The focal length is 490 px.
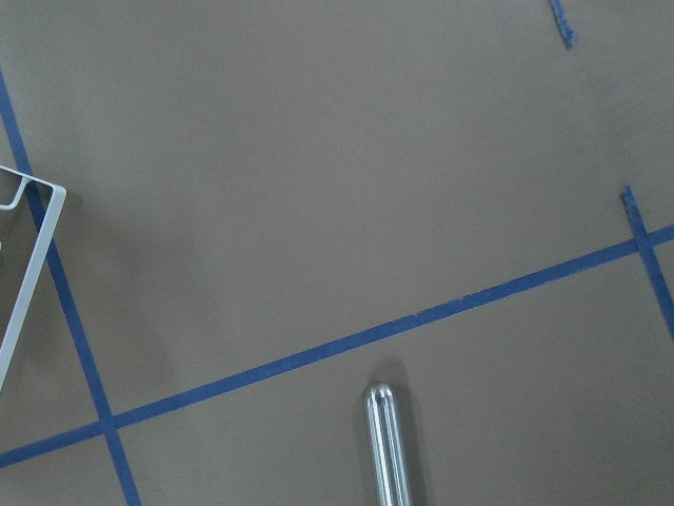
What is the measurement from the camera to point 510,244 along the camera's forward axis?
0.343m

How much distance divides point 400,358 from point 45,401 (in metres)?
0.259

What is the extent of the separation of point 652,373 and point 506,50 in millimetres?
248

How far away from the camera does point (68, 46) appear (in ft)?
1.184

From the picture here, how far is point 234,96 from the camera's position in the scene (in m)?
0.354

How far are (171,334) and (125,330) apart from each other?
0.109 ft

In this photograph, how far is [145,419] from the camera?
1.152 ft

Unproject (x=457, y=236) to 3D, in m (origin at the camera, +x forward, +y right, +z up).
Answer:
(0.345, 0.084, 0.014)

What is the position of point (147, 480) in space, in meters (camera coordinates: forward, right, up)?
(0.350, -0.136, -0.160)

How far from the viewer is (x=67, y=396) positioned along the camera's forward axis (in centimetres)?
35.4

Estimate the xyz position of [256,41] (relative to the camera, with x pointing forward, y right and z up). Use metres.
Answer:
(0.355, -0.059, 0.155)

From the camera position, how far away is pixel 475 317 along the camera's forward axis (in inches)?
13.51

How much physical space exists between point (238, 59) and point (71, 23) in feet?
0.425

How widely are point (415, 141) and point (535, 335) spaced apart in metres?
0.160

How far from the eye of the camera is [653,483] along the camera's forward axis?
0.335 meters

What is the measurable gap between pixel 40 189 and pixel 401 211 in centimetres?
26.4

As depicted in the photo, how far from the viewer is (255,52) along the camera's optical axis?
35.5cm

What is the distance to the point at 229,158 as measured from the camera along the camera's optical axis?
0.353 meters
